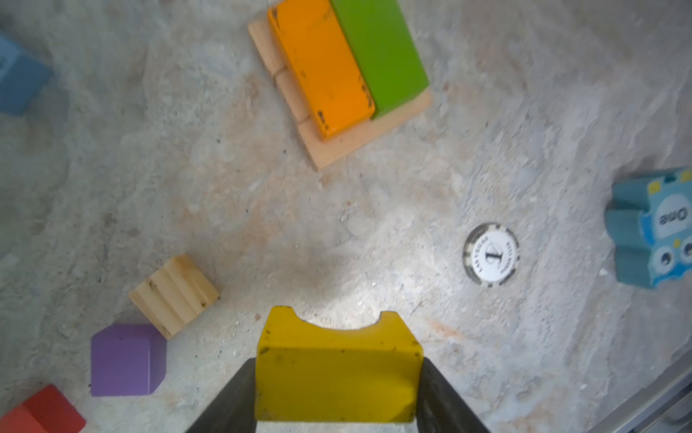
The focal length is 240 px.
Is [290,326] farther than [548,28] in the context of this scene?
No

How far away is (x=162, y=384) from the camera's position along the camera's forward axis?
14.3 centimetres

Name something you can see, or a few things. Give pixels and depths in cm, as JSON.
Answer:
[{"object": "yellow block", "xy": [337, 374], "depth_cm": 8.2}]

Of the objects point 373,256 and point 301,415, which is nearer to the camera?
point 301,415

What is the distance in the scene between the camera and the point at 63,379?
0.136 metres

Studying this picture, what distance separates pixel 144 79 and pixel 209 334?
0.137 metres

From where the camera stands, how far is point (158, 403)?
14.4cm

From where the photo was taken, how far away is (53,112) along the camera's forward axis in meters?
0.125

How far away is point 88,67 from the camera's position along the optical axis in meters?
0.125

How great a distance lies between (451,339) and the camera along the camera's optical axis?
0.167 meters

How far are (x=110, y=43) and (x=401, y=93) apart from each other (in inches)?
5.99

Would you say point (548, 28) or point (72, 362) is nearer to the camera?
point (72, 362)

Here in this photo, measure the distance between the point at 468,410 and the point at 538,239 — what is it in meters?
0.154

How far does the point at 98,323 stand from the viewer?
13.6 centimetres

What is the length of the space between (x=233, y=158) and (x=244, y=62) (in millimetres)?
50

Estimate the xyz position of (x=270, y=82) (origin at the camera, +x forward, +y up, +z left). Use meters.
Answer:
(0.137, 0.079, 0.036)

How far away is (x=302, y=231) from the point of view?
0.147m

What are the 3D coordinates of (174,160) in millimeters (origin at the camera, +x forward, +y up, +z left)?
(134, 37, 89)
